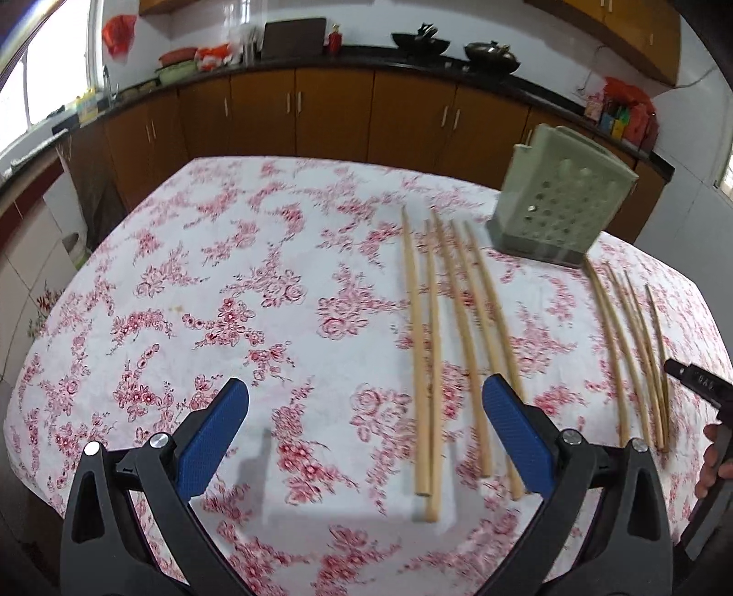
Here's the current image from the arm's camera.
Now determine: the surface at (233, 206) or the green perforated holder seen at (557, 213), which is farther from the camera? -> the surface at (233, 206)
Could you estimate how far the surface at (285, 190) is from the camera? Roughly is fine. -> ~30 cm
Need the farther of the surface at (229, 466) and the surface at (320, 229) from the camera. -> the surface at (320, 229)
